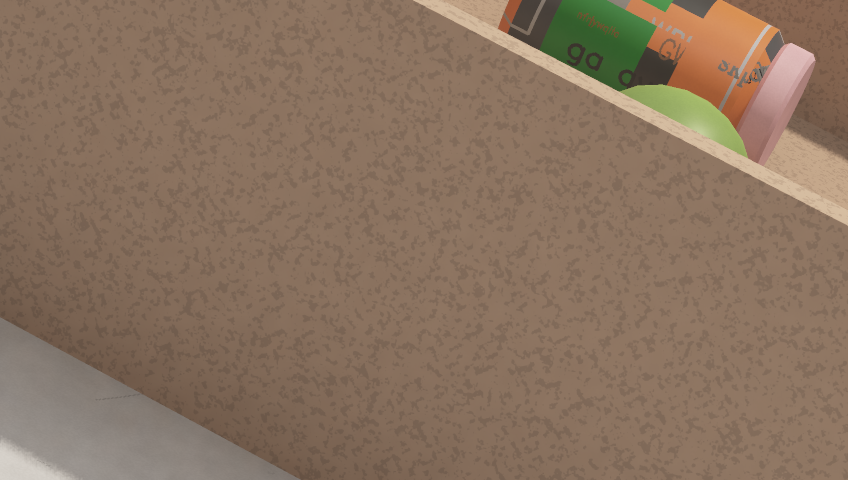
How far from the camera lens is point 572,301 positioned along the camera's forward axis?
4.129 feet

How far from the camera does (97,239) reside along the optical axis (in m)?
1.302

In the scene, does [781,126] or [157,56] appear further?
[781,126]

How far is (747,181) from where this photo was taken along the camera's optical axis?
4.034 ft

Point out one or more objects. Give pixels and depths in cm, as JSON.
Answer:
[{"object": "jar", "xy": [676, 55], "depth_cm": 168.5}]

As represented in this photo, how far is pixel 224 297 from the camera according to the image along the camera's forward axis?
1295mm

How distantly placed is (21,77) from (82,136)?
0.028 meters

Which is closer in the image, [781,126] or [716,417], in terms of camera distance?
[716,417]

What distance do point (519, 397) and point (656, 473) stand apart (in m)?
0.051

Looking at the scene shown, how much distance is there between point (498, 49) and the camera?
1242 millimetres

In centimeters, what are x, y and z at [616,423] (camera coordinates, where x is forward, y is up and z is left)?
(126.6, -6.0, -6.3)

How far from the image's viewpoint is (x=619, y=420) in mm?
1265

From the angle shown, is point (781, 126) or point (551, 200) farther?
point (781, 126)

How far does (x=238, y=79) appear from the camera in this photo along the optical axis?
4.171ft

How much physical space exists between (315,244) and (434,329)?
48mm

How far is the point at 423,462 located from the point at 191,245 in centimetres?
10.6

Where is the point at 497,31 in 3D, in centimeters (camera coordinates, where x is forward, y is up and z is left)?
(125.2, 6.7, -2.4)

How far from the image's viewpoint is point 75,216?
1302 mm
